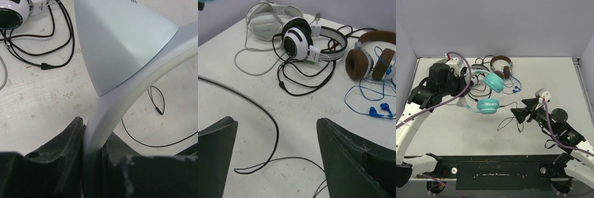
Prompt: how far forward along the gripper's axis is the brown headphones at 370,57 relative to the finger tips
Give it in inches.
Response: 11.3

Prompt: Would lining up on the brown headphones at 370,57 mean heading right? Return a boolean.
Response: True

